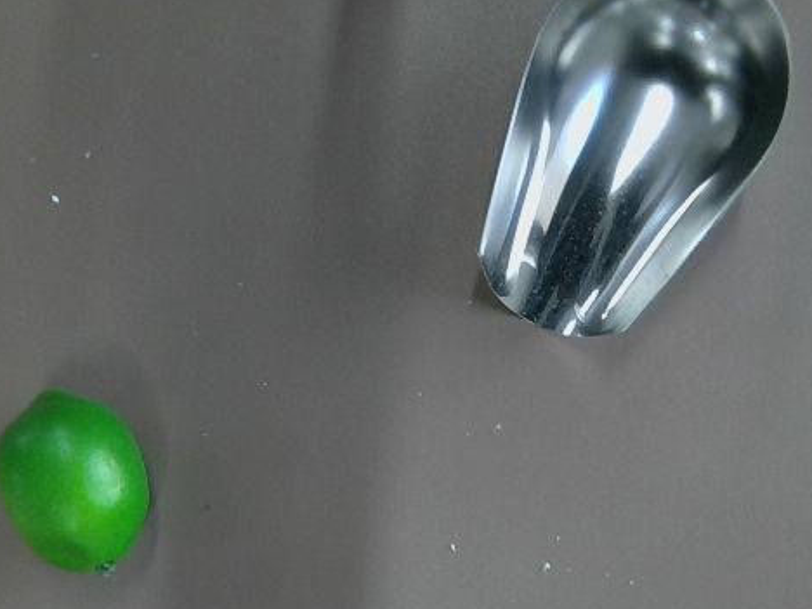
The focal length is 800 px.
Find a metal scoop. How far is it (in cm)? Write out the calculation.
Position in the image: (632, 155)
Endpoints: (513, 105), (747, 183)
Apparent size = sqrt((747 - 513)^2 + (183 - 105)^2) = 247 px
Actual size: about 9.4 cm
Distance = focal length * actual size / apparent size = 800 * 9.4 / 247 = 30.4 cm
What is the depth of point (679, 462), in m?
0.339
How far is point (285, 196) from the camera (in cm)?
34.1
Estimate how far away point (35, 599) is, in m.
0.346
